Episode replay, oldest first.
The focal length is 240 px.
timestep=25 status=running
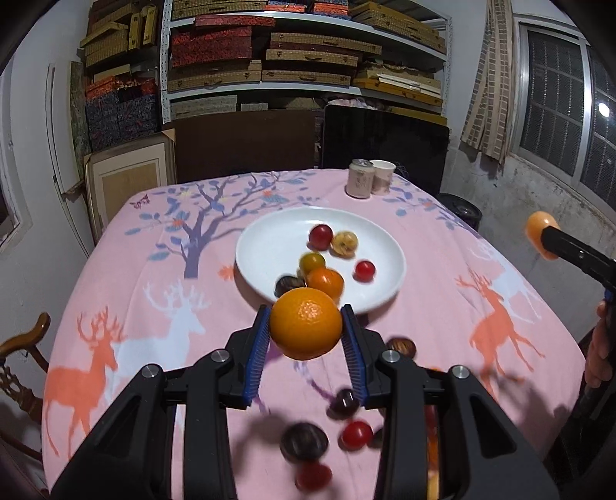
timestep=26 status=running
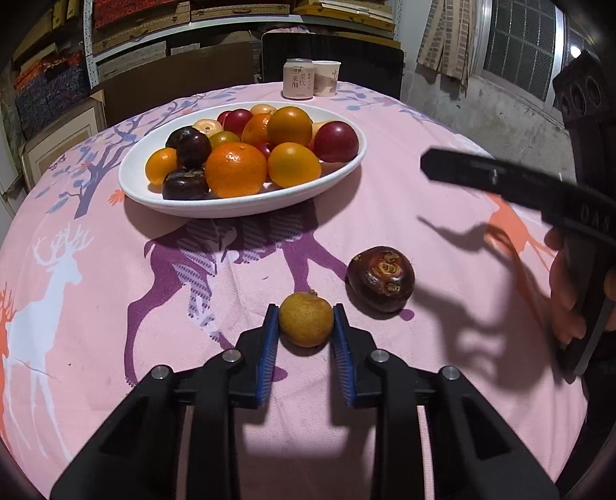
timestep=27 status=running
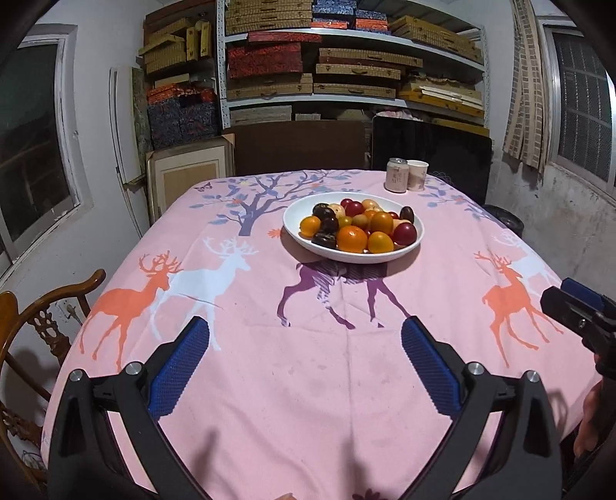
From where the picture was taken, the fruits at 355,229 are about 0.348 m away.
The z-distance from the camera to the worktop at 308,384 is 0.203 m.
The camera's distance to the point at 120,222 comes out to 1.152 m.
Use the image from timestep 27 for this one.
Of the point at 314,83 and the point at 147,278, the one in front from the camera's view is the point at 147,278.
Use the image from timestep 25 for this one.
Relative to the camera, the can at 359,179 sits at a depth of 0.549 m.
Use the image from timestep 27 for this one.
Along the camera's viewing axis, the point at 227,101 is 1.207 m out.
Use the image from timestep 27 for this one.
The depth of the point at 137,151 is 1.221 m.
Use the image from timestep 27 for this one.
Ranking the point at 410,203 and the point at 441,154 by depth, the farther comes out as the point at 441,154.
